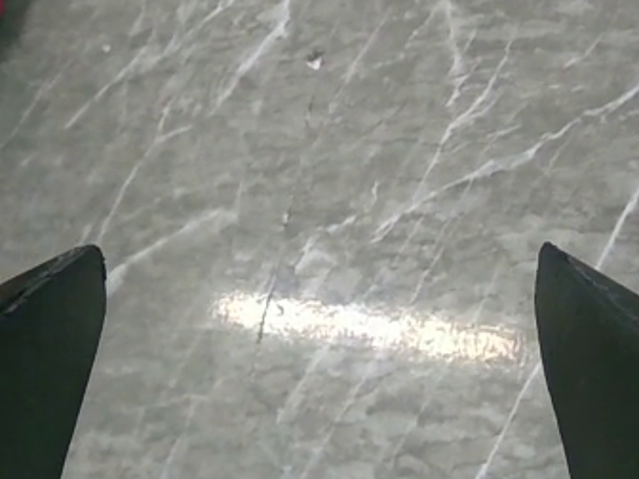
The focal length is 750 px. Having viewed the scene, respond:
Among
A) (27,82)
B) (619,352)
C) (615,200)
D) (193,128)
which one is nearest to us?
(619,352)

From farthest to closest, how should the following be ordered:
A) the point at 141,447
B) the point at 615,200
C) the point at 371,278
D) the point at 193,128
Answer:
the point at 193,128 > the point at 141,447 > the point at 371,278 > the point at 615,200

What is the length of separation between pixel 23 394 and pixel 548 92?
35.0 centimetres

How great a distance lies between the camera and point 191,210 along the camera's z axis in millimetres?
477

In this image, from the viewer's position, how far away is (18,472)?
0.12 meters

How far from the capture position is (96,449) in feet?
1.50

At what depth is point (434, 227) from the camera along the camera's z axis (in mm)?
409

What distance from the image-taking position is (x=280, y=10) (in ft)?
1.62

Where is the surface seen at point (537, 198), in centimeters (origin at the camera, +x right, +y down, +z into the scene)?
(11.5, -2.2, 39.0)

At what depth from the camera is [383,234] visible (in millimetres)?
420

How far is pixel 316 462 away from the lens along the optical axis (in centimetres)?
40.0

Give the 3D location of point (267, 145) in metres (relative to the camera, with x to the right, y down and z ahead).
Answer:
(-0.033, -0.059, 0.467)

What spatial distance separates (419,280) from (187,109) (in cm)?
20.4

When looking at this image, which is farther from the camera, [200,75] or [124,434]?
[200,75]

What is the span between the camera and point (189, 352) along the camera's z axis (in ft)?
1.47

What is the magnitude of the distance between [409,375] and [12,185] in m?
0.33

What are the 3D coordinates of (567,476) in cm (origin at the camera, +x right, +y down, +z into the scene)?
(11.5, 10.9, 35.0)

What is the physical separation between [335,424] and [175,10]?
0.31m

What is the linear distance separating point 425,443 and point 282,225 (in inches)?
5.87

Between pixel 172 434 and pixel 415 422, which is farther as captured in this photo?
pixel 172 434

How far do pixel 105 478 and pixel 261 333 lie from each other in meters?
0.12

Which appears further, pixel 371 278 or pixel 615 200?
pixel 371 278

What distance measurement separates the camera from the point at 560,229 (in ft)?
1.25
